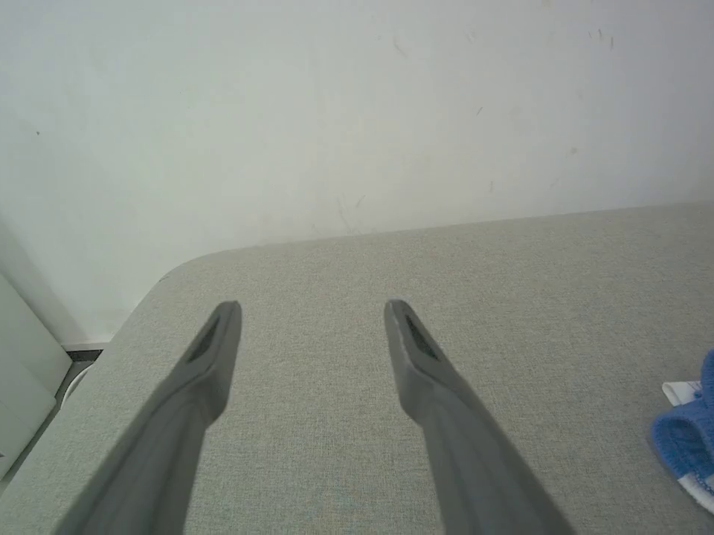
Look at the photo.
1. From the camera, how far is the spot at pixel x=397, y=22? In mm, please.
504mm.
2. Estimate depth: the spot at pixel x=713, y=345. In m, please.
0.29m.
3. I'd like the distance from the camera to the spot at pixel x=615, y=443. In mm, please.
242mm.
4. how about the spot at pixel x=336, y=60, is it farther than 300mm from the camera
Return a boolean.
True
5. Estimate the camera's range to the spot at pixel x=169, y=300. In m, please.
0.47m.
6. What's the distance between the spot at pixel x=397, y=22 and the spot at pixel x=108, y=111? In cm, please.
49cm.
